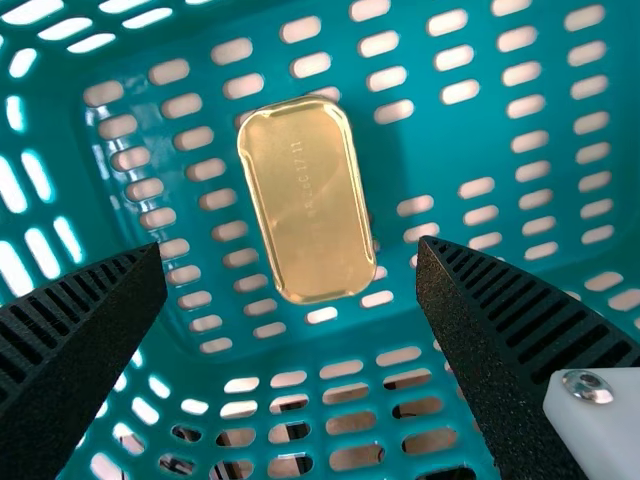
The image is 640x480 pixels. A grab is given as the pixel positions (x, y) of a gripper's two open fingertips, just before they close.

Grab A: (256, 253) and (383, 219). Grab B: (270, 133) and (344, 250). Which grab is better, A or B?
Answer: A

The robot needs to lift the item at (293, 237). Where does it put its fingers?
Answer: [[241, 210], [378, 179]]

